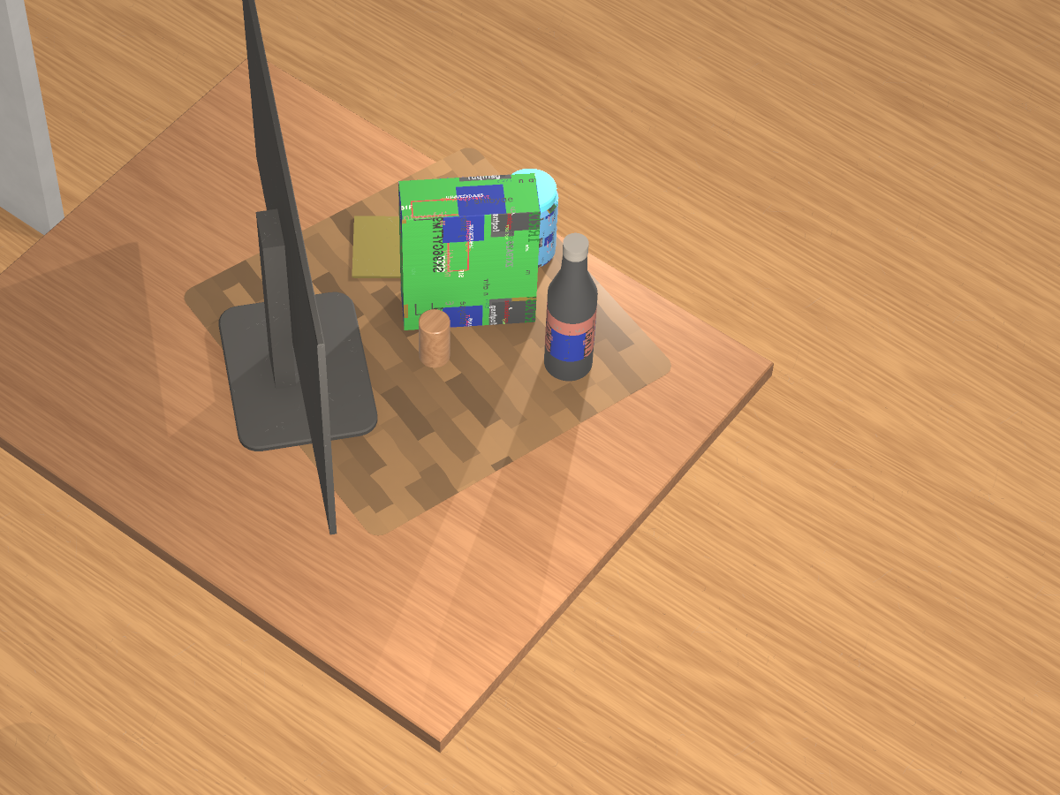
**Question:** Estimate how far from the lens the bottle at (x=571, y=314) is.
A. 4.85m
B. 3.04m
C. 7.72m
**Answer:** B

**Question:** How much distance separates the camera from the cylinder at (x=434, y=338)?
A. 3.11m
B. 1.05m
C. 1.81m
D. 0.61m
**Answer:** A

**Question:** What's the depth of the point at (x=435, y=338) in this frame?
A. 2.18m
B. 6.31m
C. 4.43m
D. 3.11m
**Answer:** D

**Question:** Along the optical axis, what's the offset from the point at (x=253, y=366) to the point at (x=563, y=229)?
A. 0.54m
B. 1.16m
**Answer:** B

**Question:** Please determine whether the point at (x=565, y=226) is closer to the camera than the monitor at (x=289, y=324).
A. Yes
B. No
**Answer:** B

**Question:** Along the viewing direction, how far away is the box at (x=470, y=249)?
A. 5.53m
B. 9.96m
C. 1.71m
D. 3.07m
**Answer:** D

